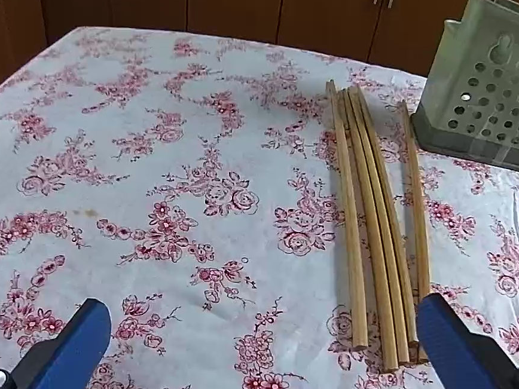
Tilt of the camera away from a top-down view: 45 deg
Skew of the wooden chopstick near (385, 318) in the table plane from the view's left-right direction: 89 deg
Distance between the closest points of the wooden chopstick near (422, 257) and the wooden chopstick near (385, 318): 1.7cm
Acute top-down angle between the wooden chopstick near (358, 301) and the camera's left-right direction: 86 deg
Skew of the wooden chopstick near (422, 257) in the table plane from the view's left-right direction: 76 deg
